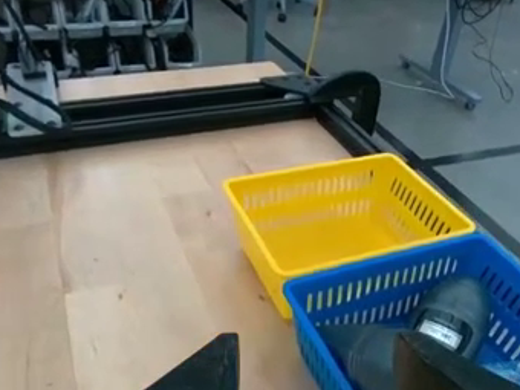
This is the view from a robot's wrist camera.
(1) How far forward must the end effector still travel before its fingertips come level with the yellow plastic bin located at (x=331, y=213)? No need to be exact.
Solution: About 31 centimetres
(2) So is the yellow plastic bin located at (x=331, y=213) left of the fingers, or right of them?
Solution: Right
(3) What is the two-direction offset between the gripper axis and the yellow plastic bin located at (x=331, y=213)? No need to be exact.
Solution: Right by 4 centimetres; down by 5 centimetres
